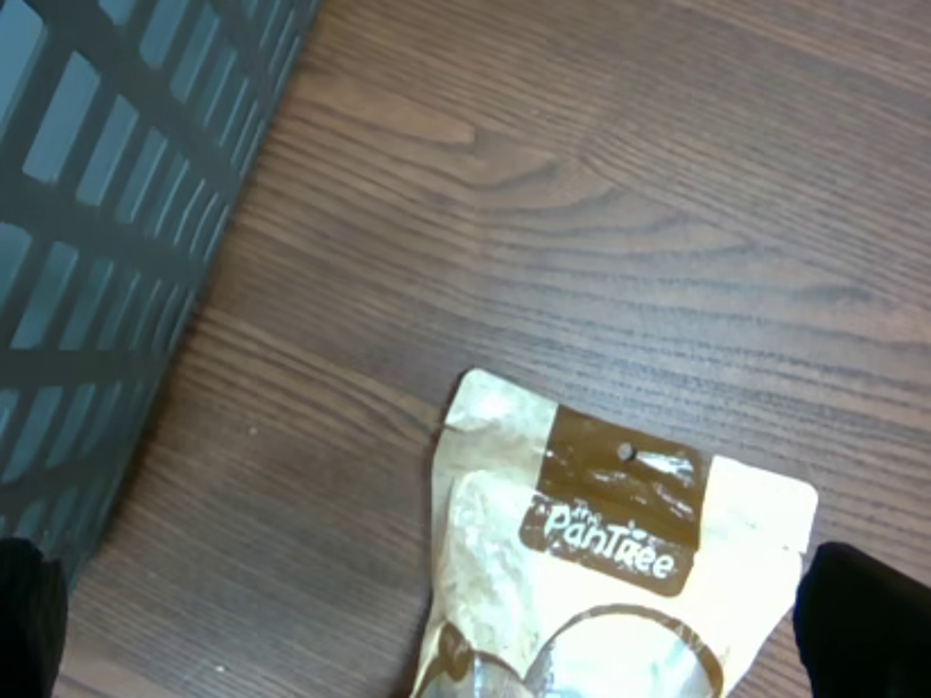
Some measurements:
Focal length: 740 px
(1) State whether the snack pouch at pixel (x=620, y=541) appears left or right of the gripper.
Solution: right
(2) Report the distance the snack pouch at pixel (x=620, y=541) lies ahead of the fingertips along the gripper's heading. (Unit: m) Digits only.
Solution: 0.160
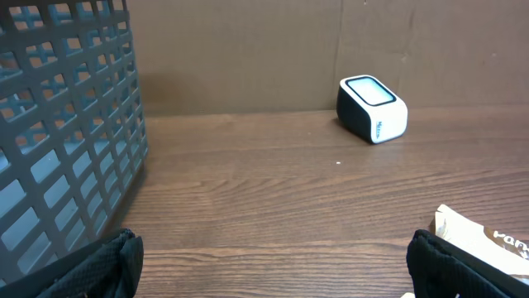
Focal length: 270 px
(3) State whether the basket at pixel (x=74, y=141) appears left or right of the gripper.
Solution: left
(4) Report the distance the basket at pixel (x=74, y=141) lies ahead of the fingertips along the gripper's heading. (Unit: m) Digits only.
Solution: 0.137
